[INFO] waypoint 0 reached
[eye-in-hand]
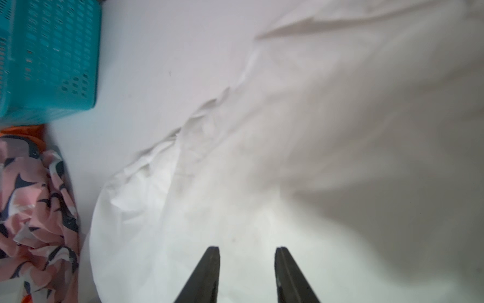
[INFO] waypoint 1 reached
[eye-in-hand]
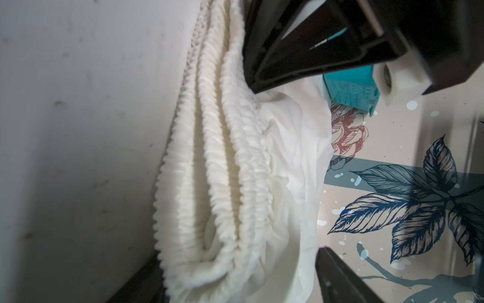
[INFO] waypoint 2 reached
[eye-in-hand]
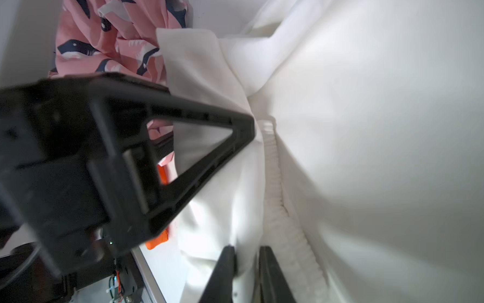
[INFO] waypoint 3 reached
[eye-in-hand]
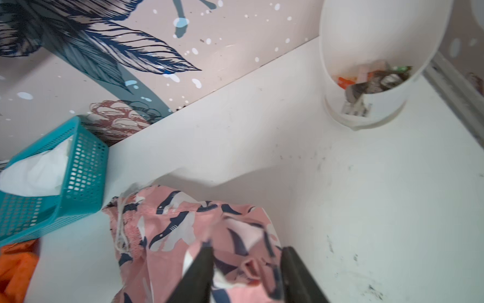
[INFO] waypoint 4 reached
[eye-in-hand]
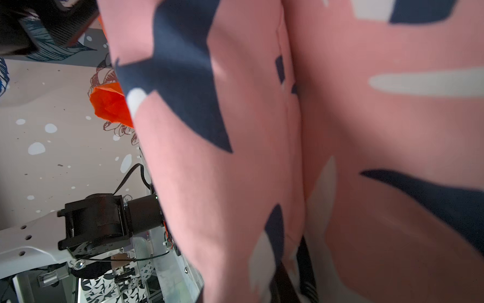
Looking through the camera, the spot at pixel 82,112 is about 49 centimeters away.
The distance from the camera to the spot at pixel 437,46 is 4 centimeters.
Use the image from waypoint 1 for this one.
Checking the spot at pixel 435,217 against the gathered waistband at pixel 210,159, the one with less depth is the gathered waistband at pixel 210,159.
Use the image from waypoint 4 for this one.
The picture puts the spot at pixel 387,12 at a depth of 5 centimeters.
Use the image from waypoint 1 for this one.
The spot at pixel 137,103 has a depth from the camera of 7 centimeters.
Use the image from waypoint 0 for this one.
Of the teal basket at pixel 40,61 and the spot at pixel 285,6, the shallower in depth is the spot at pixel 285,6.
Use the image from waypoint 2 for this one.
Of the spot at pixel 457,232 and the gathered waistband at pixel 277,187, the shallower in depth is the spot at pixel 457,232.
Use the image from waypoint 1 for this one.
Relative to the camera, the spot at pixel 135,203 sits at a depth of 8 centimeters.
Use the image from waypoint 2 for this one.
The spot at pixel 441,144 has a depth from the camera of 7 centimeters.
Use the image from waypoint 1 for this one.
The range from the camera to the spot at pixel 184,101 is 9 centimeters.
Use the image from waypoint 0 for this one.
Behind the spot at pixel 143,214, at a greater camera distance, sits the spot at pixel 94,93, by 9 centimeters.
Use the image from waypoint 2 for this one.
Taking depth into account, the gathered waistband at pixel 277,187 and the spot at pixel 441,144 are 8 centimeters apart.
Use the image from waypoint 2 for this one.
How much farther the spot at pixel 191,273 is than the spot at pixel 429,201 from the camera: 5 centimeters.
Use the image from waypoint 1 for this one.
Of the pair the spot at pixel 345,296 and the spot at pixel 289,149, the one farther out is the spot at pixel 289,149.
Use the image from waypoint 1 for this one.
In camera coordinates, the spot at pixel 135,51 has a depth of 7 centimeters.
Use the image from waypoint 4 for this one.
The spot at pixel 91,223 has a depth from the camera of 30 centimeters.
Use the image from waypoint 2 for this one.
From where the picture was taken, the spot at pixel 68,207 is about 7 centimeters away.
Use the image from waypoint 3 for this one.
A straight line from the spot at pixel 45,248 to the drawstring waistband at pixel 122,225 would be 37 centimeters long.
